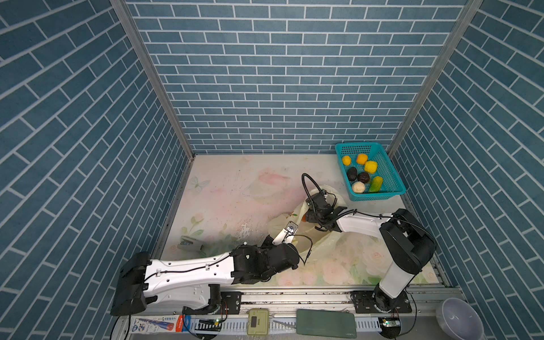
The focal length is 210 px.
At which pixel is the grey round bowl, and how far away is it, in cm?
(457, 318), 71.7 cm
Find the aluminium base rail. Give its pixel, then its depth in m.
(282, 304), 0.768 m
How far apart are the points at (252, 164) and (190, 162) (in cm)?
39.1
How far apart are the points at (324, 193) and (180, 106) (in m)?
0.81
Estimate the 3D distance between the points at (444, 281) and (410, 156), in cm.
57.5
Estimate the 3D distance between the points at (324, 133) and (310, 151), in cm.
15.0
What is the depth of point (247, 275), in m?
0.49
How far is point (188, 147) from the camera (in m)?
1.22
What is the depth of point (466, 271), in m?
0.76
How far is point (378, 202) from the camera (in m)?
1.03
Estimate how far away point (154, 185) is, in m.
0.93
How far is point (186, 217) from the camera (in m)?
0.98
